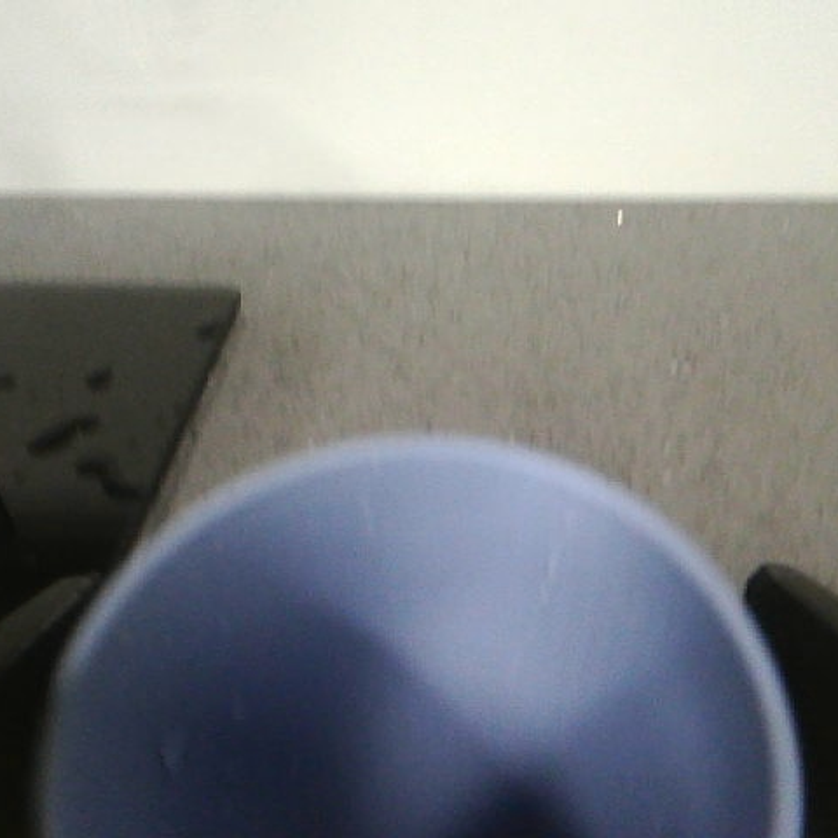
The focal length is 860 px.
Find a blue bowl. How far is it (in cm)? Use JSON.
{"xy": [404, 636], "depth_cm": 13.3}
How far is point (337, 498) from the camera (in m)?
0.127
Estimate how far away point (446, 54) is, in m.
0.405
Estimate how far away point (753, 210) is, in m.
0.432
